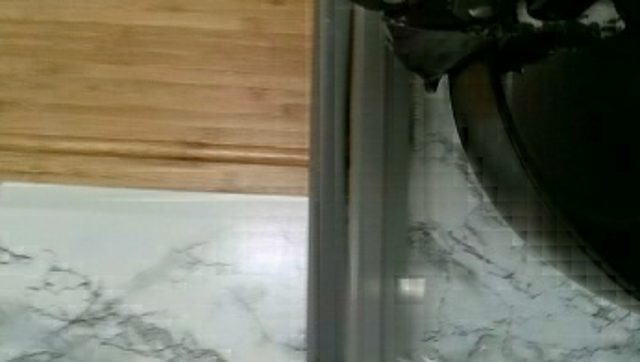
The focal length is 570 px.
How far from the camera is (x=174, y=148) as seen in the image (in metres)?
0.297

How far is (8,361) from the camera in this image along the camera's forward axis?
0.308 m

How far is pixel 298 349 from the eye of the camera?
299mm

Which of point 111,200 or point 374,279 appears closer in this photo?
point 374,279

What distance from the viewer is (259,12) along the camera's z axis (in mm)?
297

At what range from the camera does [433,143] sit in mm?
304

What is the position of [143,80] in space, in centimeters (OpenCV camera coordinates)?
(-9.0, -5.2, 29.9)

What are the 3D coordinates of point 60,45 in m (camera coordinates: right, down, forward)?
(-0.134, -0.070, 0.303)

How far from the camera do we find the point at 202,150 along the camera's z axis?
0.296 meters

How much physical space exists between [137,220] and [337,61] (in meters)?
0.136

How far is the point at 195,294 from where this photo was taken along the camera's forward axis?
305 millimetres

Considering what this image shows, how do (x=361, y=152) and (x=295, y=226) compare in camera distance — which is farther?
(x=295, y=226)

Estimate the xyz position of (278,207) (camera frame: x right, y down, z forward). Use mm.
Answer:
(-22, 14, 305)

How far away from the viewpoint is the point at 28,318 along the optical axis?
30.9 centimetres

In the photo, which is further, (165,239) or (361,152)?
(165,239)

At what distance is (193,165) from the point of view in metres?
0.296

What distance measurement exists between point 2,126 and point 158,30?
0.307 feet

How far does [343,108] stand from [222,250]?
0.331 ft

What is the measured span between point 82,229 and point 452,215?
19.6 cm

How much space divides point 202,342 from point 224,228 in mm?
60

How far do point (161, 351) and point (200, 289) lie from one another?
38mm
